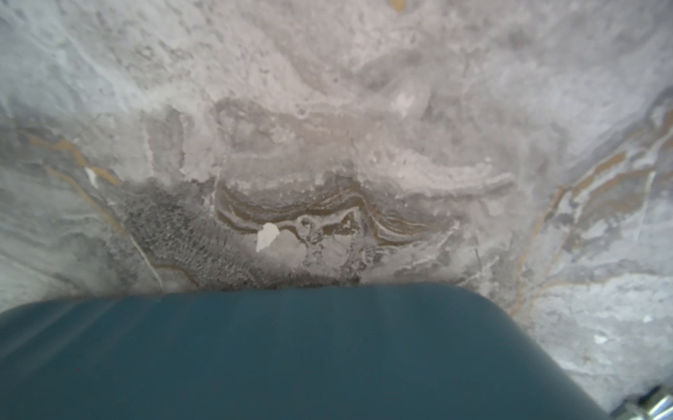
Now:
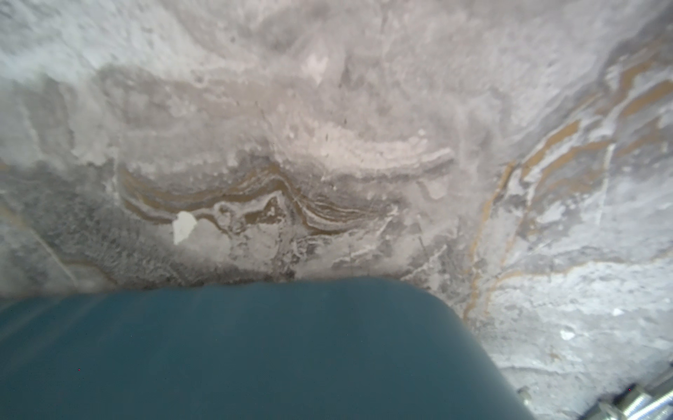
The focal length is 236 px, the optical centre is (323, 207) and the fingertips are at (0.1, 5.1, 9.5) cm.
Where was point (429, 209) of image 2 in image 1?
[487, 224]
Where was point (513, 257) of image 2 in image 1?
[557, 267]
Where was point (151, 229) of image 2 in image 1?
[237, 238]
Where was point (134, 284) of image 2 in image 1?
[214, 286]
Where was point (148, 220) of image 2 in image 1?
[236, 230]
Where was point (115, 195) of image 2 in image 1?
[211, 208]
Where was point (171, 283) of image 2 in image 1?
[247, 286]
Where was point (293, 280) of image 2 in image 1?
[358, 285]
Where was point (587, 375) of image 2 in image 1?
[616, 377]
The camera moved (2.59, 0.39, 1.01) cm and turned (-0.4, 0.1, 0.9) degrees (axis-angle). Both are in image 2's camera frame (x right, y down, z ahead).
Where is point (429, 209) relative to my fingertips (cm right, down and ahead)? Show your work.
Match in image 1: (487, 224)
Lens distortion: small
Without the rotation = (487, 224) rotated by (0.4, -0.1, -0.9) degrees = (487, 220)
Disparity in x = 487 - 429 = 58 px
Pixels from centre = 487 - 323 = 164 px
Depth = (focal length * move right - pixels from centre * move ahead) / disparity = (236 * 2.59 - 164 * 1.01) / 58 = (611.24 - 165.64) / 58 = 445.6 / 58 = 7.7 cm
Right of the camera = (x - centre x) * depth / focal length = (429 - 323) * 7.7 / 236 = 3.5 cm
Down from the camera = (y - centre y) * depth / focal length = (209 - 207) * 7.7 / 236 = 0.1 cm
From the fingertips = (right, down, depth) - fingertips = (3.5, 0.1, 7.7) - (0.1, 5.1, 9.5) = (3.4, -5.0, -1.8) cm
Between the fingers? no
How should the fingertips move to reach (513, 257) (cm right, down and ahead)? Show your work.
Match in image 1: (557, 267)
Lens distortion: small
Without the rotation = (557, 267) rotated by (0.4, -0.1, -0.9) degrees = (557, 261)
Disparity in x = 557 - 513 = 44 px
Pixels from centre = 557 - 323 = 234 px
Depth = (focal length * move right - pixels from centre * move ahead) / disparity = (236 * 2.59 - 234 * 1.01) / 44 = (611.24 - 236.34) / 44 = 374.9 / 44 = 8.5 cm
Right of the camera = (x - centre x) * depth / focal length = (513 - 323) * 8.5 / 236 = 6.8 cm
Down from the camera = (y - centre y) * depth / focal length = (257 - 207) * 8.5 / 236 = 1.8 cm
From the fingertips = (right, down, depth) - fingertips = (6.8, 1.8, 8.5) - (0.1, 5.1, 9.5) = (6.7, -3.3, -1.0) cm
Between the fingers? no
